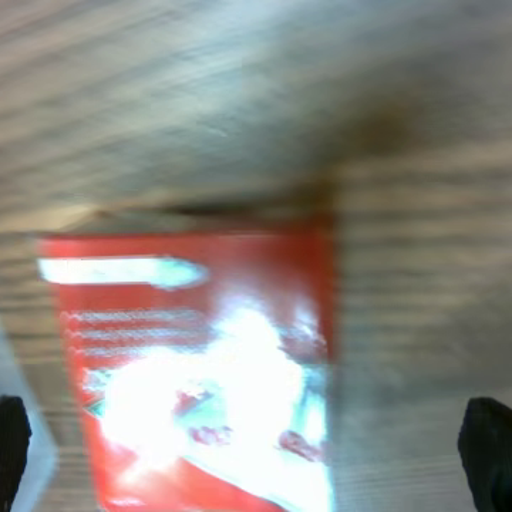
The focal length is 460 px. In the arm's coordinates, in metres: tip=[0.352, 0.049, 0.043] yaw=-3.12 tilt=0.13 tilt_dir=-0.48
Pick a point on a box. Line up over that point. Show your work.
Box: at (192, 370)
Going straight down, the gripper lands at: (247, 364)
Gap right in the image ≈ -0.014 m
Gap up in the image ≈ -0.004 m
Image right, in the arm's axes = (cos(yaw), sin(yaw)) = (cos(-3.12), sin(-3.12)) = (-1.000, -0.022)
Image up, in the arm's axes = (-sin(yaw), cos(yaw)) = (0.022, -1.000)
Move = gap right × image right + gap up × image up = -0.014 × (-1.000, -0.022) + (-0.004) × (0.022, -1.000) = (0.014, 0.004) m
Goal = tip + move = (0.352, 0.049) + (0.014, 0.004) = (0.366, 0.053) m
Distance to move = √(0.014² + 0.004²) = 0.015 m
Lined up already (within 0.02 m)? 0.015 < 0.02, so yes
